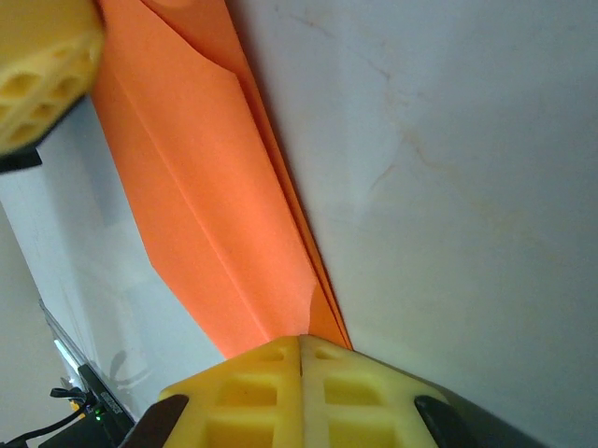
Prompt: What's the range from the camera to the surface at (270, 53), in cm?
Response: 6.9 centimeters.

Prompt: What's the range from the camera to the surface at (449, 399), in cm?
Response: 6.7 centimeters.

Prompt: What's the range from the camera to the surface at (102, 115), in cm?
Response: 13.4 centimeters.

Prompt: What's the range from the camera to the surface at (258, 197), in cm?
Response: 8.4 centimeters.

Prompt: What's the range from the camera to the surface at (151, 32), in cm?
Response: 9.1 centimeters.

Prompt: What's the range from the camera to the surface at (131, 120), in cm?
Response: 11.8 centimeters.

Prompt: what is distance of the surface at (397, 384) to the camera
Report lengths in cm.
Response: 6.7 centimeters.

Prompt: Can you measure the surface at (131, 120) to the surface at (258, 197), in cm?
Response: 6.3 centimeters.

